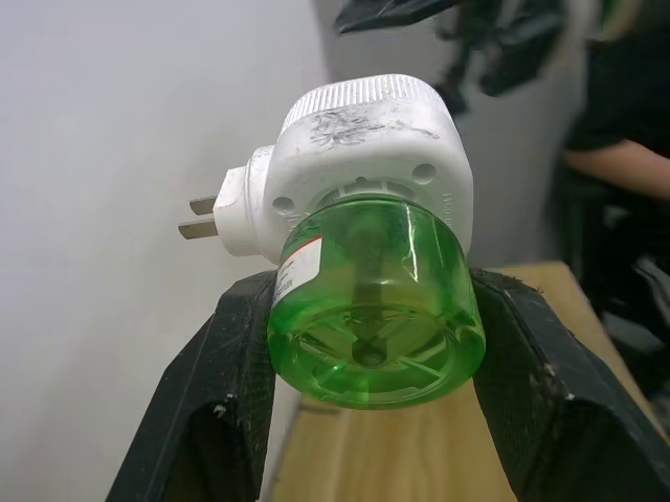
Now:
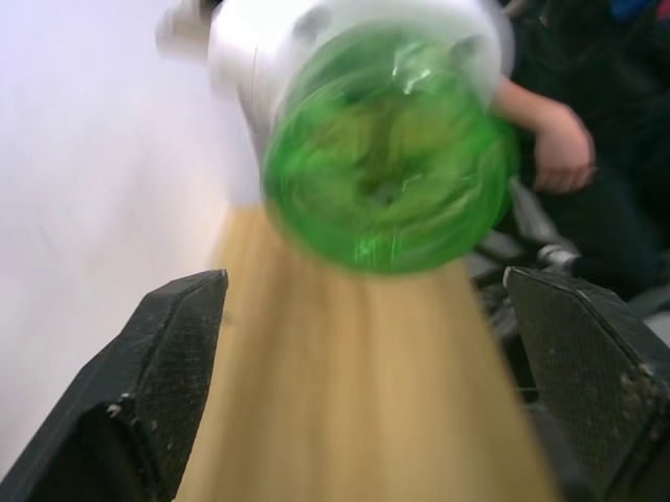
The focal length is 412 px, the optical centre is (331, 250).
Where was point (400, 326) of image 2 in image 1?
hidden
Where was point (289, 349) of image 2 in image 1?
[405, 456]
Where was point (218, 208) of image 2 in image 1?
hidden
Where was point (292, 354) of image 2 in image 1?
[409, 462]
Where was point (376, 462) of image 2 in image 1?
out of view
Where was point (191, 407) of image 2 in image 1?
on the gripper
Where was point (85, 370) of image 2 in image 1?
on the gripper
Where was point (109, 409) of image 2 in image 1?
on the gripper
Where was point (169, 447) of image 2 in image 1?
on the gripper
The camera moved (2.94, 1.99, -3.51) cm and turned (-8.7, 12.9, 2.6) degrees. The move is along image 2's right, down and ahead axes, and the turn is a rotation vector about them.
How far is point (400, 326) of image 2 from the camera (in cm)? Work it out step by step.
Same point in image 1: hidden, so can't triangulate
Estimated depth ~ 39.8 cm
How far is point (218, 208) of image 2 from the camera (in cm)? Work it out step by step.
Same point in image 1: hidden, so can't triangulate
Estimated depth ~ 54.8 cm
